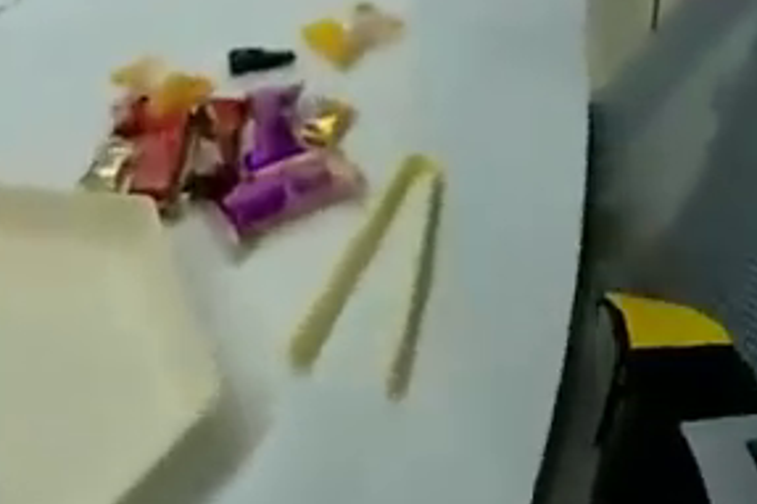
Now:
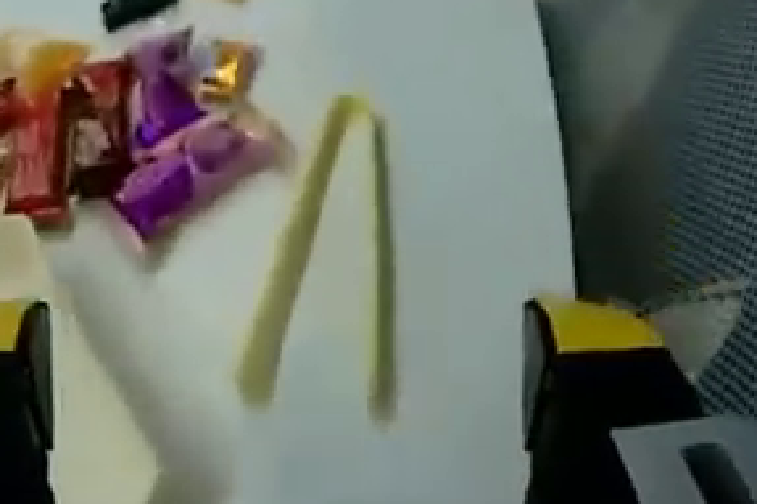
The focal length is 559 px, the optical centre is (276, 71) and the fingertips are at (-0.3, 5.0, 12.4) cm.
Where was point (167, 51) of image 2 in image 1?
[281, 98]
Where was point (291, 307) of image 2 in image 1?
[343, 304]
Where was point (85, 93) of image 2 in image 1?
[207, 119]
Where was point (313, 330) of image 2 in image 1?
[356, 324]
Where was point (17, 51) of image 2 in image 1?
[153, 76]
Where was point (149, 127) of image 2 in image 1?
[257, 154]
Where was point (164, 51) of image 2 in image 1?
[279, 98]
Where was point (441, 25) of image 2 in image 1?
[506, 113]
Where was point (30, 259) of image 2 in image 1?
[143, 234]
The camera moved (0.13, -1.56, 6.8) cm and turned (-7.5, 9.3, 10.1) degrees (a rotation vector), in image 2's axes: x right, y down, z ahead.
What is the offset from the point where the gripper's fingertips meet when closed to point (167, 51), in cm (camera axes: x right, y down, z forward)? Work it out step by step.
Same point in image 1: (281, 98)
Lens distortion: too large to triangulate
Depth ≈ 29.0 cm
Right of the camera = (x - centre x) · depth / focal length = (167 - 276) · 29.0 / 559 = -5.7 cm
Down from the camera = (y - centre y) · depth / focal length = (51 - 71) · 29.0 / 559 = -1.0 cm
Offset = (right, down, depth) - fingertips = (-5.7, -1.0, 29.0) - (-0.3, 5.0, 12.4) = (-5.4, -6.0, 16.6) cm
Between the fingers? no
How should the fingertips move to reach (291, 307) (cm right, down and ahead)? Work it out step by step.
Same point in image 1: (343, 304)
Lens distortion: large, but it has little effect on this depth
With the camera's turn undone = (343, 304) rotated by (7.5, -9.3, -10.1) degrees = (283, 214)
Shift in y = 214 - 307 = -93 px
Pixels from centre = 214 - 71 = 143 px
Depth = (focal length · move down - pixels from centre · move ahead) / shift = (559 · (-1.56) - 143 · 6.8) / (-93) = (-872.04 - 972.4) / (-93) = -1844.44 / (-93) = 19.8 cm
Right of the camera ≈ 0.6 cm
Down from the camera ≈ 8.9 cm
Offset = (right, down, depth) - fingertips = (0.6, 8.9, 19.8) - (-0.3, 5.0, 12.4) = (0.9, 3.9, 7.4) cm
Between the fingers? no
